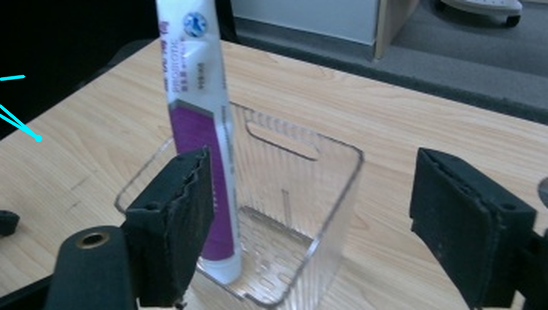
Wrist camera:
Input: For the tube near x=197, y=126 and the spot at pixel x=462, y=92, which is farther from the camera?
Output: spot at pixel x=462, y=92
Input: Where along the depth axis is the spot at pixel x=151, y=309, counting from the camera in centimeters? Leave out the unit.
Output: 24.9
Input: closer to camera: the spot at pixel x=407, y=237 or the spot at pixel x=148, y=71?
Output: spot at pixel x=407, y=237
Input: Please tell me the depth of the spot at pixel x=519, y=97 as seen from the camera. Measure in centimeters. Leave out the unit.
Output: 117.3
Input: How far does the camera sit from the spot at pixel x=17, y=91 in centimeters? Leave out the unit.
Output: 130.4
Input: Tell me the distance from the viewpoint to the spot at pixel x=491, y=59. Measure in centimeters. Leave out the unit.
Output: 133.7
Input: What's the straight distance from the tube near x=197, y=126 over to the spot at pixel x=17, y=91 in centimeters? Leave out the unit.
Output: 146.9
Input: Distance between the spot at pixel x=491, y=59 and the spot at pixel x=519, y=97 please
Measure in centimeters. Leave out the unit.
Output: 24.9
